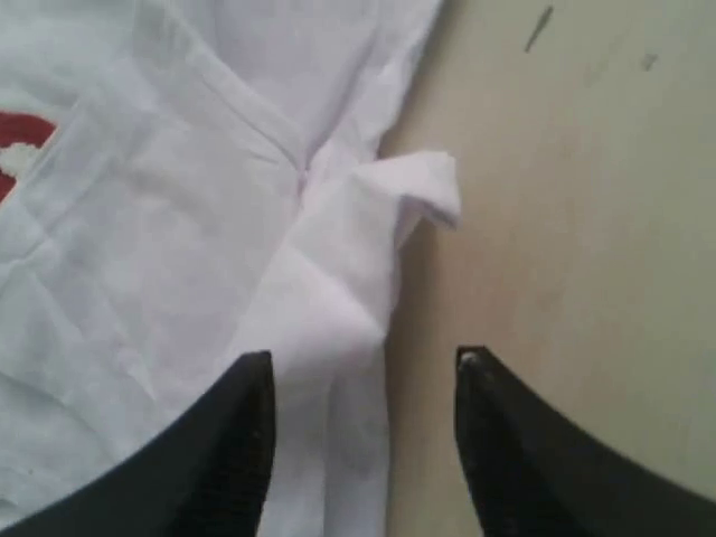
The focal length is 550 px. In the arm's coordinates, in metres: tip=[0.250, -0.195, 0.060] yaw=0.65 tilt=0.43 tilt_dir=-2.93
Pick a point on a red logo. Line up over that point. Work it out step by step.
Red logo: pixel (18, 140)
Spot straight below the gripper: (446, 298)
Offset right in the picture ≈ -0.179 m
Offset up in the picture ≈ 0.054 m
Picture right, in the arm's axes = (cos(yaw), sin(yaw)) = (cos(0.65), sin(0.65)) = (0.796, 0.605)
Picture up, in the arm's axes = (-sin(yaw), cos(yaw)) = (-0.605, 0.796)
Move = offset right × picture right + offset up × picture up = -0.179 × (0.796, 0.605) + 0.054 × (-0.605, 0.796) = (-0.175, -0.065) m
New position = tip + move = (0.250, -0.195) + (-0.175, -0.065) = (0.075, -0.260) m
Length of the move = √((-0.175)² + (-0.065)²) = 0.187 m
Lined up to begin with (within 0.02 m)? 0.187 ≥ 0.02, so no
